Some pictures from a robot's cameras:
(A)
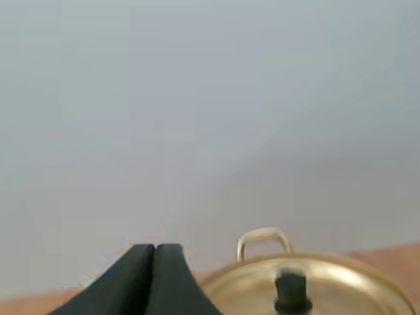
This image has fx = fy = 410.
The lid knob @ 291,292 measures 2.0 centimeters across.
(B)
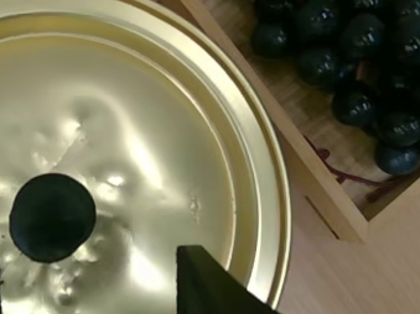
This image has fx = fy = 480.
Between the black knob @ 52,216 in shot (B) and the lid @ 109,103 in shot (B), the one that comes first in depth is the black knob.
